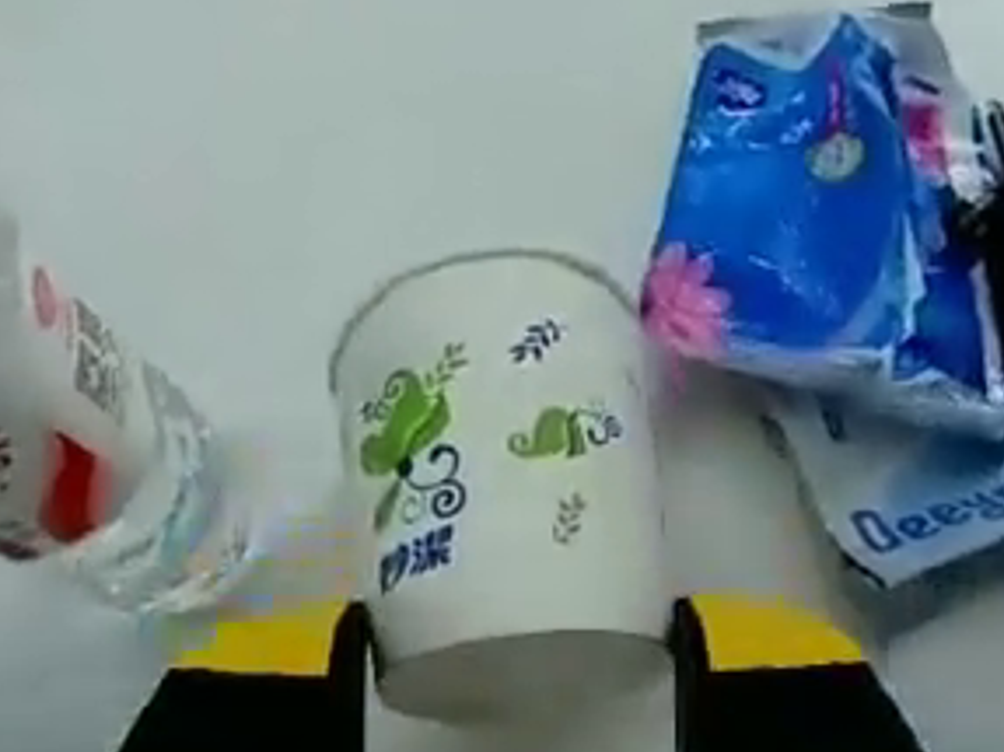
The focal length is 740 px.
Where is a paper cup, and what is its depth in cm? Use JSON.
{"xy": [491, 389], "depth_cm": 12.3}
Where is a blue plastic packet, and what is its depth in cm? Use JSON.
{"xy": [813, 271], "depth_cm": 18.4}
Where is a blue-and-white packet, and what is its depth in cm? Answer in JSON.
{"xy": [904, 498], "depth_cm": 15.5}
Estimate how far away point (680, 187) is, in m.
0.214
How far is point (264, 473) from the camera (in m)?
0.204
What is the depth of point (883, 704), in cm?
7.1
